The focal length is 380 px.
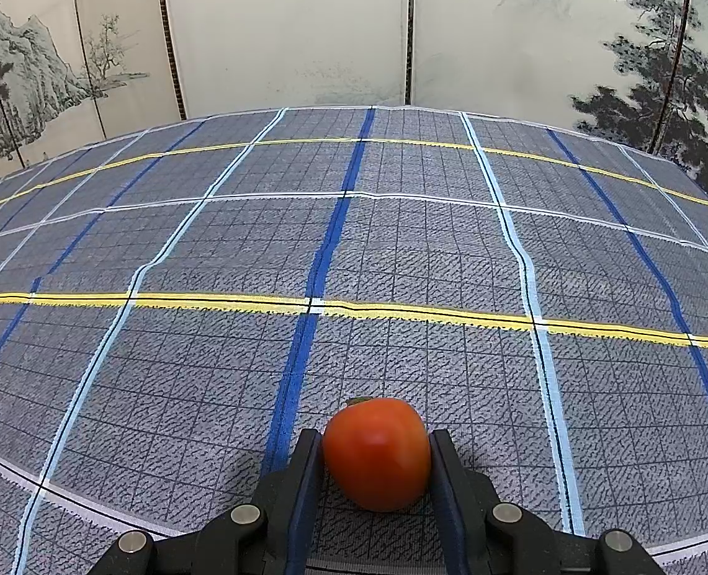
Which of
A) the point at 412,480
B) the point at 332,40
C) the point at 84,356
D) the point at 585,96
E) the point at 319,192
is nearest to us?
the point at 412,480

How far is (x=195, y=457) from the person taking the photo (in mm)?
120

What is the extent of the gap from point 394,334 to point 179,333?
10.0 cm

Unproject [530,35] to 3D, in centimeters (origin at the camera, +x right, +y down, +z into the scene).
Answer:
(29.9, -46.6, 52.1)

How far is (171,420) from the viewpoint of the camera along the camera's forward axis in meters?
0.131

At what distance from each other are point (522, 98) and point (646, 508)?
71.0 cm

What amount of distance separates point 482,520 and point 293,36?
0.800 metres

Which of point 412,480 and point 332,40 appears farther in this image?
point 332,40

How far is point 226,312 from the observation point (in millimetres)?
173

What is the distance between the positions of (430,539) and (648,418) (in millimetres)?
108

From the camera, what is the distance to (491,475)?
11.1 cm

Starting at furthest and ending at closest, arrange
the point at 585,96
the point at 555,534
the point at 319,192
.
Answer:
the point at 585,96 → the point at 319,192 → the point at 555,534

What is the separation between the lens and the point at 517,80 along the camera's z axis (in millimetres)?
589

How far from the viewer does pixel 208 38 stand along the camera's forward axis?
2.067 feet

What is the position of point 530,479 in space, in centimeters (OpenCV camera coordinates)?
(6.1, 6.4, 10.8)

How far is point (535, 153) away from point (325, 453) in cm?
33.6

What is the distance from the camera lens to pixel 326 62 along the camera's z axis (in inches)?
26.17

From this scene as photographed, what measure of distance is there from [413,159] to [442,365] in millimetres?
200

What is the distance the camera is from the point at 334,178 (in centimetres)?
27.0

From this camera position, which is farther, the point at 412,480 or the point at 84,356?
the point at 84,356

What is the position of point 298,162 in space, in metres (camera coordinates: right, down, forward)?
(-0.045, -0.102, 0.297)

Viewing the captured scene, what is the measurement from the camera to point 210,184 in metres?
0.280

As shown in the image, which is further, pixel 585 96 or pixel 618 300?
pixel 585 96
